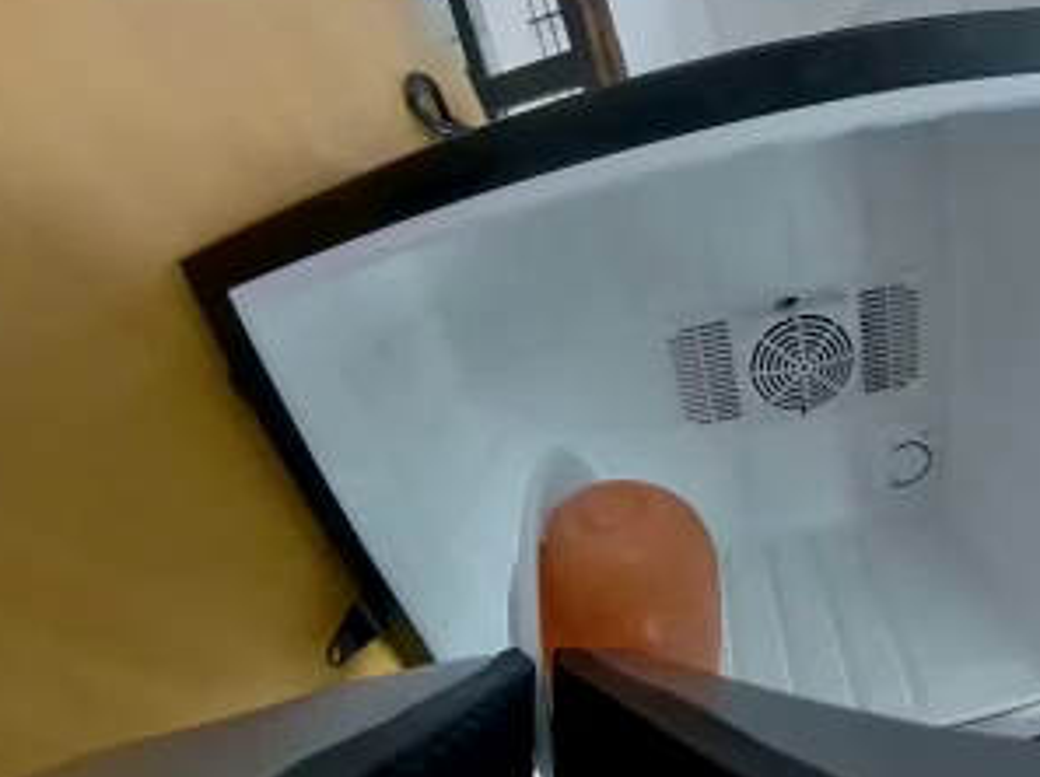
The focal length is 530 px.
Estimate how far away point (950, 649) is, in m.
0.30
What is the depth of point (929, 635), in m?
0.32
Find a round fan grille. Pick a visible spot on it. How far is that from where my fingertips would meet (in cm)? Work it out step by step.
Where the fingertips would meet: at (576, 635), depth: about 11.0 cm
Round fan grille: at (793, 355), depth: about 38.8 cm
Forward = object depth - fingertip depth = 38.8 - 11.0 = 27.8 cm
Right of the fingertips: about 18.9 cm
Down from the fingertips: about -8.3 cm
Distance = sqrt(forward^2 + right^2 + down^2) = sqrt(27.8^2 + 18.9^2 + (-8.3)^2) = 34.6 cm
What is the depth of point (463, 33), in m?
0.78
